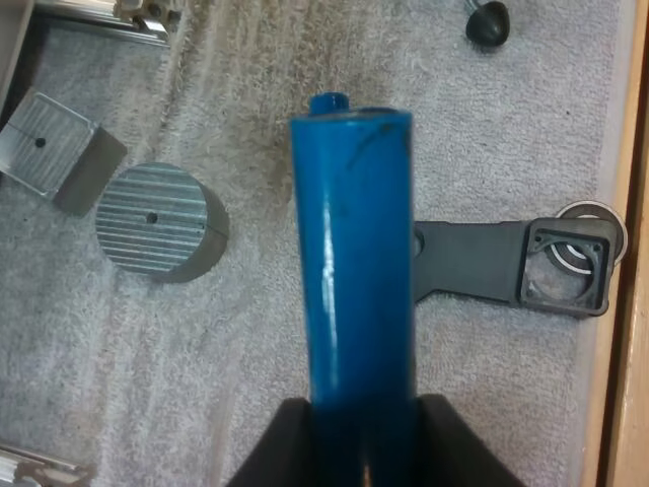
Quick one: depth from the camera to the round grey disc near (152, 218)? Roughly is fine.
About 26cm
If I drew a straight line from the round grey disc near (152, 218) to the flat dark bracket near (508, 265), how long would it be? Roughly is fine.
About 15cm
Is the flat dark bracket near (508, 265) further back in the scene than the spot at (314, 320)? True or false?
True
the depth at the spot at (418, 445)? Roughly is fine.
About 9cm
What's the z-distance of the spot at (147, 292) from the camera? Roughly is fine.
About 29cm
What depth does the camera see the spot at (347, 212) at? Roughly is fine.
About 8cm
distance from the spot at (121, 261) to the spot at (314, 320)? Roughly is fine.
About 20cm
